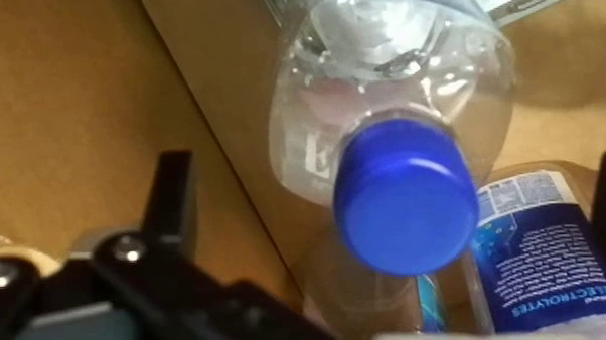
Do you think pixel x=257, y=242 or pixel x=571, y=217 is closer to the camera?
Of pixel x=257, y=242 and pixel x=571, y=217, the one in front from the camera's view is pixel x=571, y=217.
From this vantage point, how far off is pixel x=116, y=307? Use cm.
Pixel x=116, y=307 sits 11.1 centimetres from the camera.
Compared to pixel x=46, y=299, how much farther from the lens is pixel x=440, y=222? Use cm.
The depth of pixel x=440, y=222 exceeds that of pixel x=46, y=299 by 4.6 centimetres.
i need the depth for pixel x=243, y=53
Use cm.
In camera coordinates, pixel x=243, y=53 has a depth of 35.9 centimetres.
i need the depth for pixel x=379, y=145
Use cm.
The camera's distance to pixel x=379, y=145 comes out to 16.1 centimetres.
